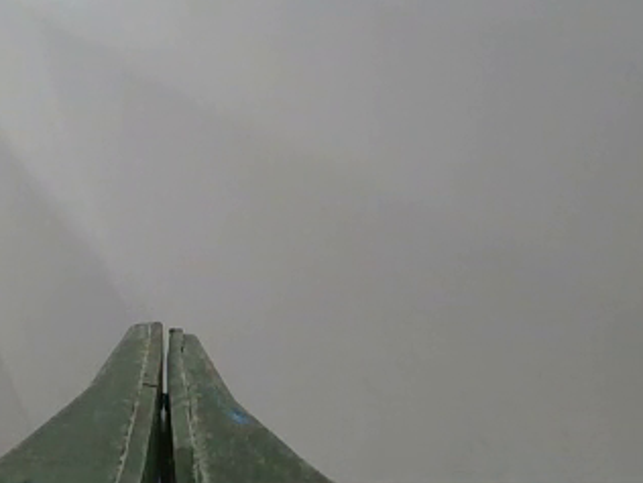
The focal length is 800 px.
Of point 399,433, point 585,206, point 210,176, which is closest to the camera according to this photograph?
point 585,206

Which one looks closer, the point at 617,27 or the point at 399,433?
the point at 617,27

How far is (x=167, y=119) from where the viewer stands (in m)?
0.729

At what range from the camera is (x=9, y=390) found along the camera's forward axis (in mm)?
964

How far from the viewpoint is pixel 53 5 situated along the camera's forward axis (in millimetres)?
710

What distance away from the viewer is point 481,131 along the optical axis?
2.189 feet

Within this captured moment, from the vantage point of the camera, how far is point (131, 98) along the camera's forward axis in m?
0.730

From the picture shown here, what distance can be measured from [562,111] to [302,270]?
26.3 cm

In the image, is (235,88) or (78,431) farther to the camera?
(235,88)

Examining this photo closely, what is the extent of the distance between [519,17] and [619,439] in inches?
15.47

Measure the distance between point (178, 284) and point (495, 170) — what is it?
331 millimetres

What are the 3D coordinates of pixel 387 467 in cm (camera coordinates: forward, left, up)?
(84.9, -6.6, -23.4)

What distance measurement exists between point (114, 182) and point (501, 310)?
38.3cm

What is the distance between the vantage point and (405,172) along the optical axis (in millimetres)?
696

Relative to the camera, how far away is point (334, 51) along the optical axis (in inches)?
26.00

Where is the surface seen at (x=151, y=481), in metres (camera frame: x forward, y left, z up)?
(0.085, 0.018, -0.026)

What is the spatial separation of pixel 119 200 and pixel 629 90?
1.504 feet

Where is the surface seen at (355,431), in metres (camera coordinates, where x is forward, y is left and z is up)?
(0.839, -0.032, -0.195)

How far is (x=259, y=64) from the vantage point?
0.680 meters

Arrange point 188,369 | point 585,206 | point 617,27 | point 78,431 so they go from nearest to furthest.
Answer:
1. point 78,431
2. point 188,369
3. point 617,27
4. point 585,206

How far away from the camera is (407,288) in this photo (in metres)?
0.749

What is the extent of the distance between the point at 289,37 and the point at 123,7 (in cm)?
15.5

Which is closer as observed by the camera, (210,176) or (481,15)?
(481,15)
